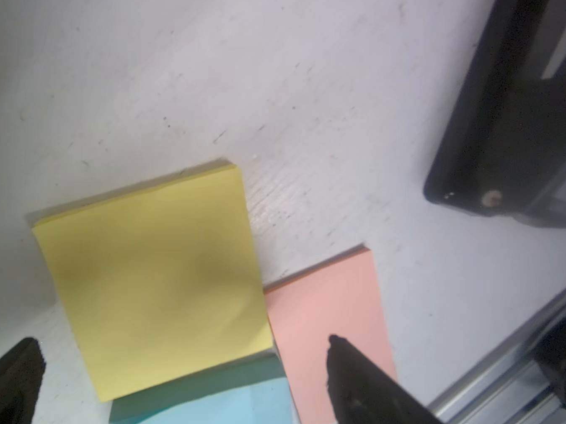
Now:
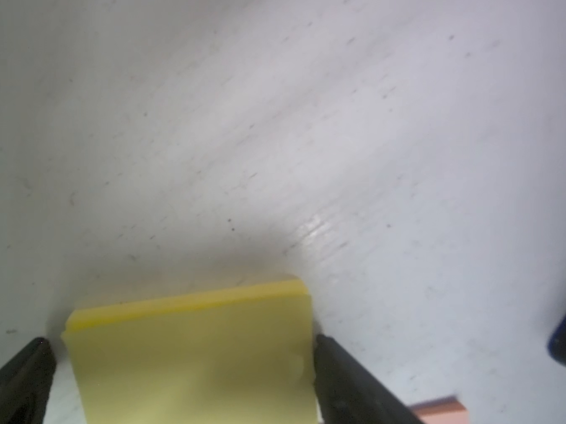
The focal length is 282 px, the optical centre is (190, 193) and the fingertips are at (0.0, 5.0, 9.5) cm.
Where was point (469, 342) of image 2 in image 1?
[367, 197]
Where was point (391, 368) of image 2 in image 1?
[312, 228]
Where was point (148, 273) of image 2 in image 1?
[101, 176]
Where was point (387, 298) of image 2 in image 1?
[301, 170]
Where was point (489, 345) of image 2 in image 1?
[382, 197]
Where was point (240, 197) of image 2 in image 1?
[171, 96]
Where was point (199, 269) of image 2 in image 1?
[146, 164]
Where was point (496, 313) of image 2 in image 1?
[382, 172]
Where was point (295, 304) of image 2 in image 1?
[230, 177]
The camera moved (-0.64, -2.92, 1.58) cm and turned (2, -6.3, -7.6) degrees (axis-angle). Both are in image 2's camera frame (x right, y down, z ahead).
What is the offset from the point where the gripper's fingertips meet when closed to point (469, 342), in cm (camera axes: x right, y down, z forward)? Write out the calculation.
Same point in image 1: (367, 197)
Lens distortion: small, but non-square pixels can throw off triangulation
Depth ~ 9.1 cm
Right of the camera ~ 9.0 cm
Down from the camera ~ 4.5 cm
Offset = (right, down, depth) - fingertips = (9.0, 4.5, 9.1) - (0.0, 5.0, 9.5) = (9.0, -0.5, -0.4) cm
Between the fingers? no
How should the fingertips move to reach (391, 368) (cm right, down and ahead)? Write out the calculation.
Same point in image 1: (312, 228)
Lens distortion: small
Corrected for the turn = (312, 228) rotated by (-2, 6.3, 7.6) degrees = (345, 259)
Parallax in y = 259 - 368 = -109 px
Pixels from centre = 259 - 193 = 66 px
Depth = (focal length * move down - pixels from centre * move ahead) / parallax = (282 * (-2.92) - 66 * 1.58) / (-109) = (-823.44 - 104.28) / (-109) = -927.72 / (-109) = 8.5 cm
Right of the camera ~ 6.1 cm
Down from the camera ~ 5.0 cm
Offset = (right, down, depth) - fingertips = (6.1, 5.0, 8.5) - (0.0, 5.0, 9.5) = (6.1, 0.0, -1.0) cm
Between the fingers? no
